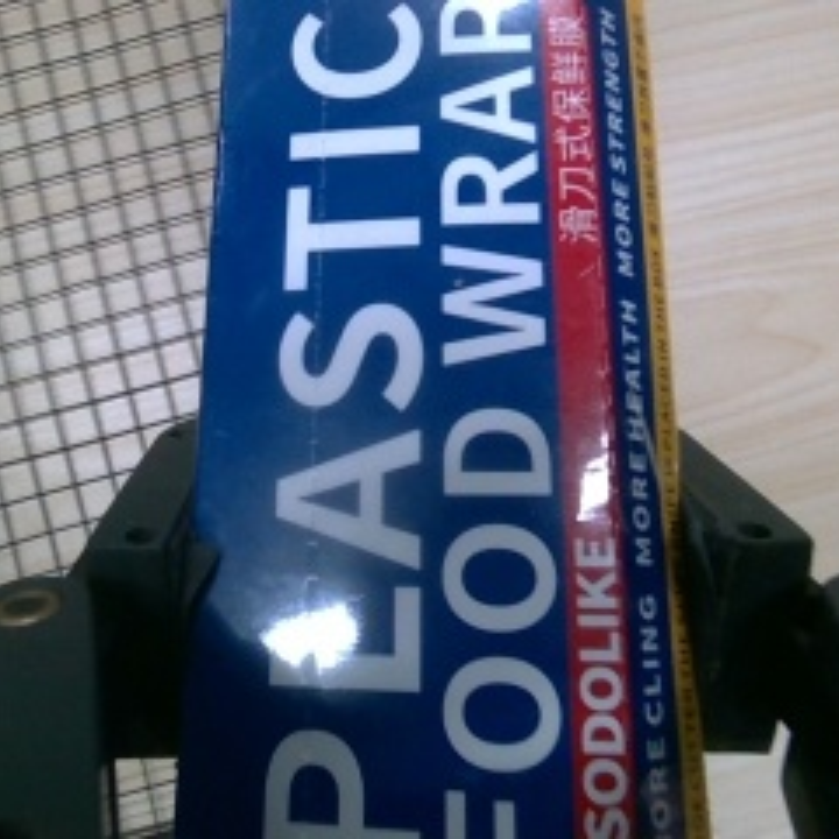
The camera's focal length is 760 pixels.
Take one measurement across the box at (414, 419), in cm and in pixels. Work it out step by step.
Physical size ≈ 5.0 cm
Edges: (201, 419), (672, 419)
Size in the image = 672 - 201 = 471 px
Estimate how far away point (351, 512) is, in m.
0.077
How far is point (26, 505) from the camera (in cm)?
26.0
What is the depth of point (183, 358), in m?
0.261
